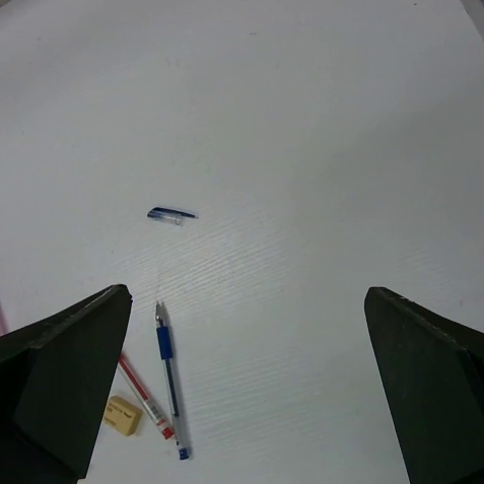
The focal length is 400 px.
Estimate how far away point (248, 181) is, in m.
0.373
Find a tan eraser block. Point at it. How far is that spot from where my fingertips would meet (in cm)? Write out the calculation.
Where the fingertips would meet: pixel (245, 294), depth ≈ 14.9 cm
Tan eraser block: pixel (121, 413), depth ≈ 35.3 cm
Ahead = object depth − fingertip depth = 35.3 − 14.9 = 20.4 cm
Right of the fingertips ≈ -11.0 cm
Down from the fingertips ≈ 13.4 cm
Distance = √(ahead² + right² + down²) = √(20.4² + (-11.0)² + 13.4²) = 26.8 cm
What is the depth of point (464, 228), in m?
0.306
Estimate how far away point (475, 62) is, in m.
0.330
